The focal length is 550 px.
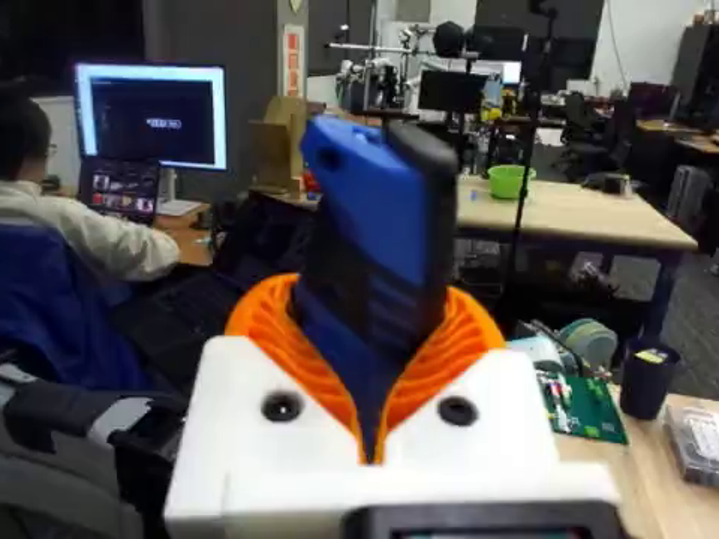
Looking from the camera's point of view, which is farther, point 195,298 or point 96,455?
point 195,298

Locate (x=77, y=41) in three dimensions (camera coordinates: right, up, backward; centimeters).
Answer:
(-141.3, 114.5, -270.0)

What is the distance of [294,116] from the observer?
7.745 feet

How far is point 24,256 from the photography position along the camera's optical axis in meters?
1.318

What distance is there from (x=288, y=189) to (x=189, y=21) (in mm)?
1131

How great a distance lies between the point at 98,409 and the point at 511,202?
2275mm

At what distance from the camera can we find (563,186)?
2.970 m

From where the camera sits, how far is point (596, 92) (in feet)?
22.054

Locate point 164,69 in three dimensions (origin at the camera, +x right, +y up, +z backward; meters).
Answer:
(-0.658, 0.674, -1.823)

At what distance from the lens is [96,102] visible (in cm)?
191.3

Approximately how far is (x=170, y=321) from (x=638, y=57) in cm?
714.5

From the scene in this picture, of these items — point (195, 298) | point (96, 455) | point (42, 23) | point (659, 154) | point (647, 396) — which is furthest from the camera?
point (659, 154)

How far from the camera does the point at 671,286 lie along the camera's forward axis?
2218 mm

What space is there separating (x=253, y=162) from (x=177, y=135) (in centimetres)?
49.2

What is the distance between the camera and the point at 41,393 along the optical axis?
1.540ft

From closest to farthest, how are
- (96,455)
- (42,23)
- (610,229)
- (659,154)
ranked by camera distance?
(96,455), (610,229), (42,23), (659,154)

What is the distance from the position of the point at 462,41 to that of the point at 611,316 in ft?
15.974

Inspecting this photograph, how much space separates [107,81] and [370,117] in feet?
8.589

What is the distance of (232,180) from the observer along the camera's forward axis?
7.728 ft

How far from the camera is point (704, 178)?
4.890m

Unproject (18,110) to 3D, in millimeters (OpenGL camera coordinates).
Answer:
(-869, 407, -1376)

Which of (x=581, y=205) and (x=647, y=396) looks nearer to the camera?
(x=647, y=396)
